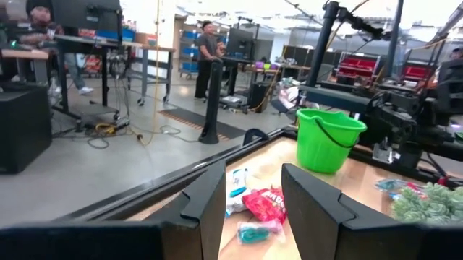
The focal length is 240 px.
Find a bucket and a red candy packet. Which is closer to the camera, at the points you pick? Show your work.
Bucket: at (328, 132), depth ≈ 51.7 cm
Red candy packet: at (264, 202), depth ≈ 38.2 cm
Depths: 38.2 < 51.7
Closer to the camera: red candy packet
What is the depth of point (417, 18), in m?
4.61
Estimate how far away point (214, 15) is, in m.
5.67
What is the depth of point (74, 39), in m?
2.50
